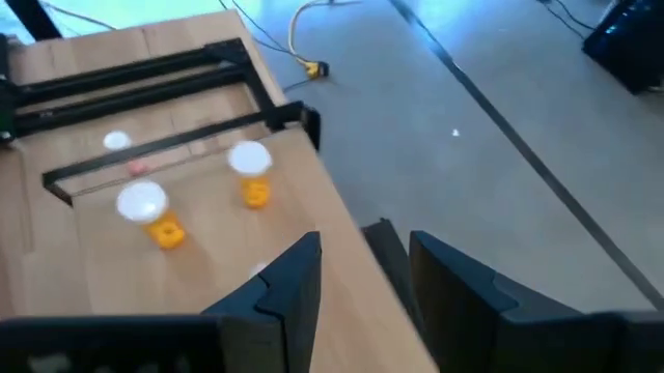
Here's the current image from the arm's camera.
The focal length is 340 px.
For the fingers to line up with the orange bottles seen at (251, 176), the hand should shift 7.0 centimeters left.
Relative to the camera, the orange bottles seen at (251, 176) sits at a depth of 22.7 centimeters.
